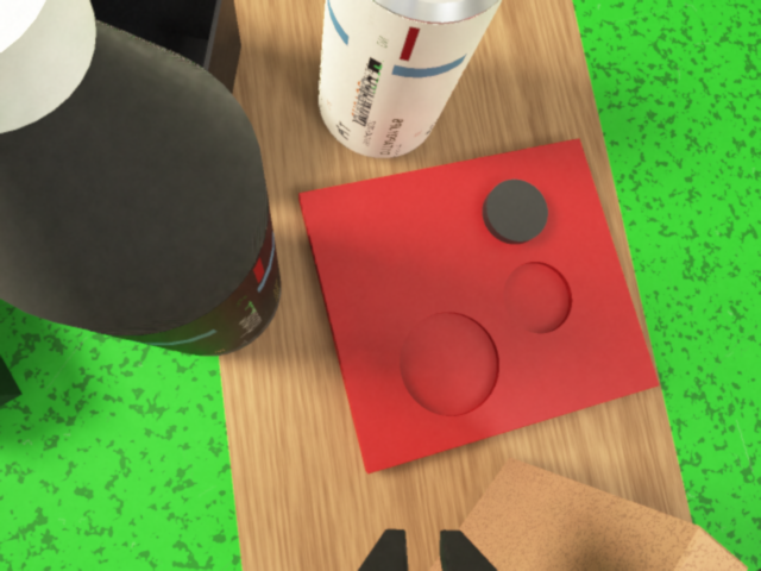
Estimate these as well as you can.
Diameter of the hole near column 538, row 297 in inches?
about 1.5 in
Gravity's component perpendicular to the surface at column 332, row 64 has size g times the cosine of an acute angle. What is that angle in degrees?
about 90 deg
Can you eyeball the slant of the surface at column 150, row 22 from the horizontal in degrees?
about 90 deg
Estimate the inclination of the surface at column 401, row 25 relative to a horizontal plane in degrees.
about 90 deg
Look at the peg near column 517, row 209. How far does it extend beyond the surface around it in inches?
about 0.3 in
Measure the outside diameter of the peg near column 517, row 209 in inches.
about 1.3 in
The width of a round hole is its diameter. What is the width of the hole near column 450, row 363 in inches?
about 2.0 in
